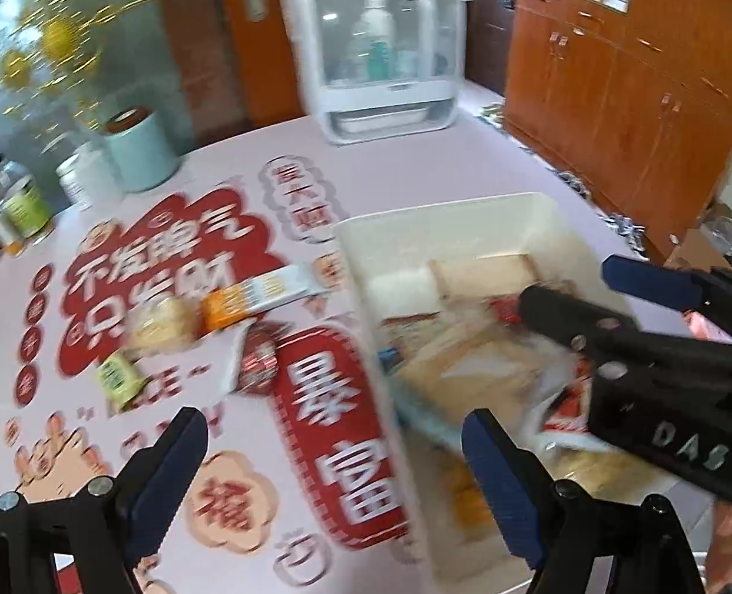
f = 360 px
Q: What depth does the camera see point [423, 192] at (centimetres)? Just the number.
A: 49.2
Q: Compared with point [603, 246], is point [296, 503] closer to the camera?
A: Yes.
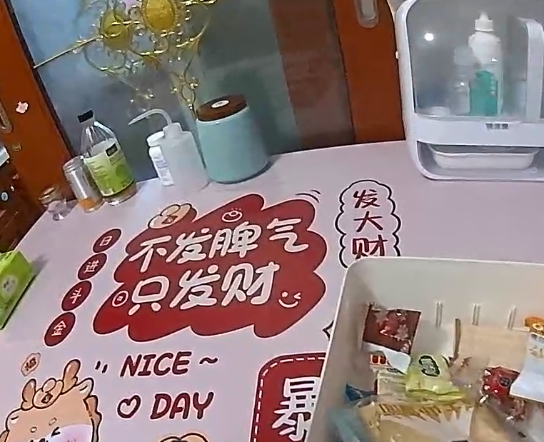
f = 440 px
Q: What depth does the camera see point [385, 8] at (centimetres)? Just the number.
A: 66.3
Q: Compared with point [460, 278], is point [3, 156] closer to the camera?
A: No.
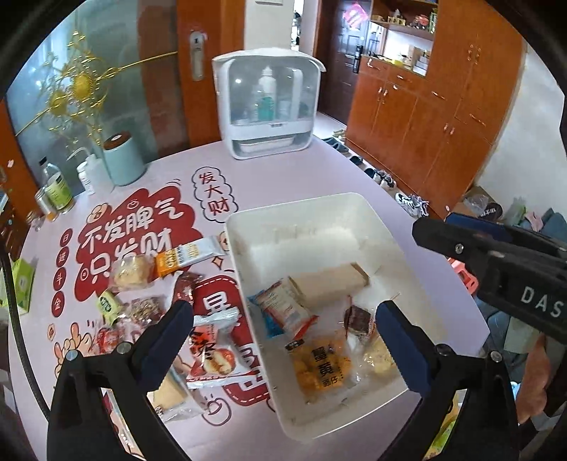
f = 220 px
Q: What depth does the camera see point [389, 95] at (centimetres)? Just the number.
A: 140.4
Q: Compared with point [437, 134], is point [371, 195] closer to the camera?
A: Yes.
